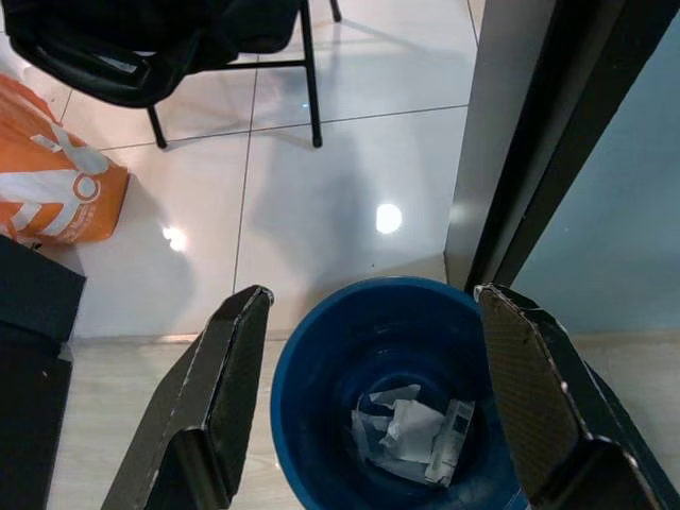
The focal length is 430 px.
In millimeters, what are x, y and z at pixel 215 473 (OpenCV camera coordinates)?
(-21, 36, 70)

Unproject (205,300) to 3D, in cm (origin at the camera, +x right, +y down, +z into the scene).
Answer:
(-27.9, 9.7, 88.1)

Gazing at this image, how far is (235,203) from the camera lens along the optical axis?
961 mm

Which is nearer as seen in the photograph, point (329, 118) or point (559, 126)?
point (559, 126)

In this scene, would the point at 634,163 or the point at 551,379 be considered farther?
the point at 634,163

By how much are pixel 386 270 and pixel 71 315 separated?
2.138ft

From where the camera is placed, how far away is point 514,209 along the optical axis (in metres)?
0.370

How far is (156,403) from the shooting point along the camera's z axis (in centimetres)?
7.3

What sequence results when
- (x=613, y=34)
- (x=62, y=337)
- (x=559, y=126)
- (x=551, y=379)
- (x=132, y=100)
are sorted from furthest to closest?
(x=62, y=337) > (x=132, y=100) > (x=559, y=126) > (x=613, y=34) > (x=551, y=379)

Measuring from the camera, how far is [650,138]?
0.847ft

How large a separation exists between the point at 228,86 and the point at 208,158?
0.221 meters

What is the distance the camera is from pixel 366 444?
27.09 inches

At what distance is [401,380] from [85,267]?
2.362 ft

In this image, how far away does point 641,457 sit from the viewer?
63mm

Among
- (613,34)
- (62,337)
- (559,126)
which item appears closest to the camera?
(613,34)

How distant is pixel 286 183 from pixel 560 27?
77.7cm

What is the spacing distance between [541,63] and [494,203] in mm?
167

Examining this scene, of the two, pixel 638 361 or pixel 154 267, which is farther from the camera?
pixel 154 267

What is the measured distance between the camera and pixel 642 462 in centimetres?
6.2

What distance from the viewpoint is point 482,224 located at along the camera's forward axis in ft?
1.484

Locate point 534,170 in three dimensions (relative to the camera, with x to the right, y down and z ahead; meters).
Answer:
(0.138, -0.059, 0.308)

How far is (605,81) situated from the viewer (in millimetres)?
217

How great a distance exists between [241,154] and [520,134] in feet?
2.634
